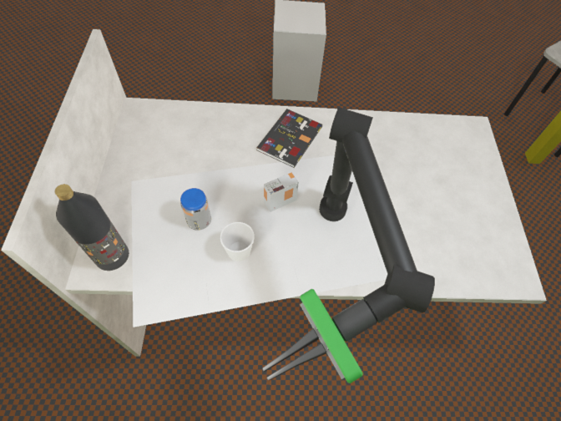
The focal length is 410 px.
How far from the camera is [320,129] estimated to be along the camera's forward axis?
136.4 cm

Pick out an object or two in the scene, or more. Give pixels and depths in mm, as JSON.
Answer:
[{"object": "cup", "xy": [237, 240], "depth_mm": 1141}, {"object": "bottle", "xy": [90, 228], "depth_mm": 919}, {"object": "box", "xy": [280, 191], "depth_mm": 1137}, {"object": "jar", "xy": [195, 209], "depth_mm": 1069}]

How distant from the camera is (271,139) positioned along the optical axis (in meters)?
1.33

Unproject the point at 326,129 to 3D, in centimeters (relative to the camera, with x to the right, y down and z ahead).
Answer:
(15.7, -27.1, 137.5)

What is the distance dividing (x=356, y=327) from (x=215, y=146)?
0.85m

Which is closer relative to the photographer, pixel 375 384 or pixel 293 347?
pixel 293 347

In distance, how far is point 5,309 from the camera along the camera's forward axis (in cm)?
177.5

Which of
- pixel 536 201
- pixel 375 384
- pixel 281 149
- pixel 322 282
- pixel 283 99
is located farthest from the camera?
pixel 283 99

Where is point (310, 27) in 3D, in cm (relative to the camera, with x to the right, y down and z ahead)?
(15.7, -93.7, 209.4)

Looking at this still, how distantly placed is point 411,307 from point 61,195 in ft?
2.29

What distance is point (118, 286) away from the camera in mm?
1075

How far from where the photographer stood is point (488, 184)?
128.0cm

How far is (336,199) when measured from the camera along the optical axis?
1.10m

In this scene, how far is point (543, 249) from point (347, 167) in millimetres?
1626

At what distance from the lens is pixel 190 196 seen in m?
1.08

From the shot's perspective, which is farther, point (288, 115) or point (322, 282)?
point (288, 115)

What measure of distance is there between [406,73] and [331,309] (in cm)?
166.5

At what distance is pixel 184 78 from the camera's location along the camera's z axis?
2.52 metres
